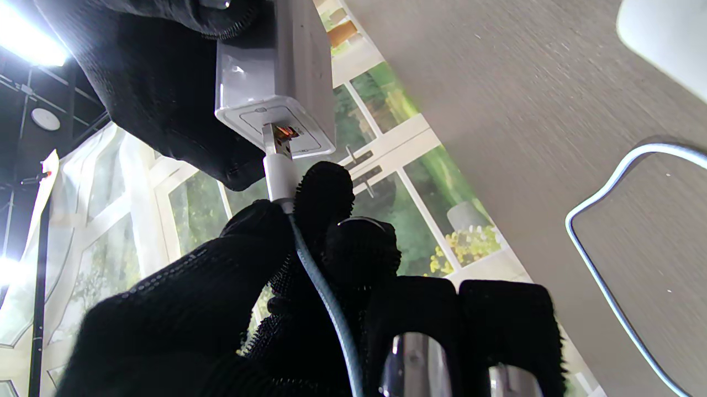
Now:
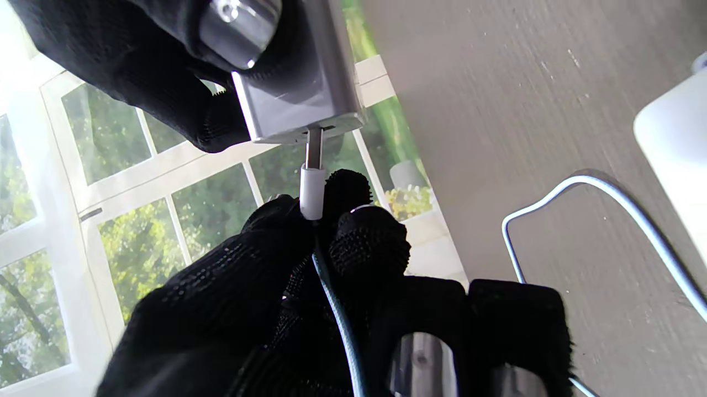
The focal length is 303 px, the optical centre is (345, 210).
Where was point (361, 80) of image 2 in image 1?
[405, 137]
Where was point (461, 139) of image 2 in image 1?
[505, 158]
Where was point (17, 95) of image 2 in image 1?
[139, 196]
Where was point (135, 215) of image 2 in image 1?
hidden
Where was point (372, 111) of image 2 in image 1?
[420, 162]
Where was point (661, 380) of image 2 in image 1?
out of view
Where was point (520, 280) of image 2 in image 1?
[615, 300]
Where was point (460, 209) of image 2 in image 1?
[528, 237]
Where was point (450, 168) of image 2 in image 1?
[506, 194]
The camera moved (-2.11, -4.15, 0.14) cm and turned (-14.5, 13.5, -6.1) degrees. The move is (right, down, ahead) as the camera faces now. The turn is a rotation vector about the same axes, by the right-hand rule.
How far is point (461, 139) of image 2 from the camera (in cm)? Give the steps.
Same point in image 1: (505, 158)
Lens distortion: small
Corrected for the turn = (505, 158) rotated by (14.5, -13.5, 6.1) degrees = (438, 96)
Shift in y = 96 - 139 = -43 px
Pixels from centre = 96 - 210 = -114 px
Depth = (focal length * move down - pixels from centre * move ahead) / shift = (303 * (-4.15) - (-114) * 0.14) / (-43) = (-1257.45 - (-15.96)) / (-43) = -1241.49 / (-43) = 28.9 cm
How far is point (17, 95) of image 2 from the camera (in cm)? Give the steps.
Same point in image 1: (139, 196)
Lens distortion: too large to triangulate
Depth by eye: about 55.6 cm
